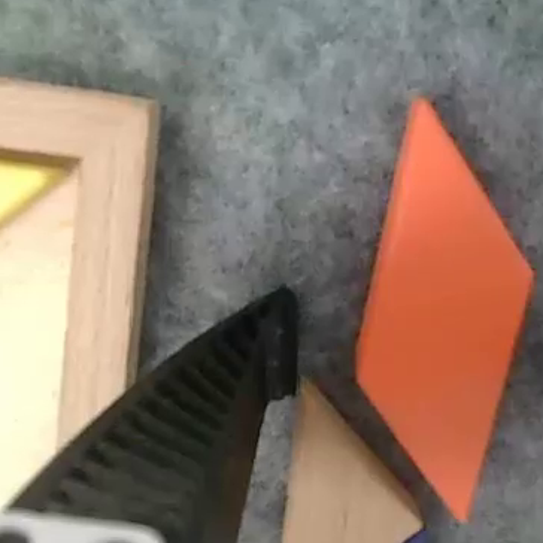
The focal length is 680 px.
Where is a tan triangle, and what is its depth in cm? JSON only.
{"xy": [349, 513], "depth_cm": 11.8}
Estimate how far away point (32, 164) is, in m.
0.100
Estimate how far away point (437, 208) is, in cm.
10.2
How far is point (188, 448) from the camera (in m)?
0.087
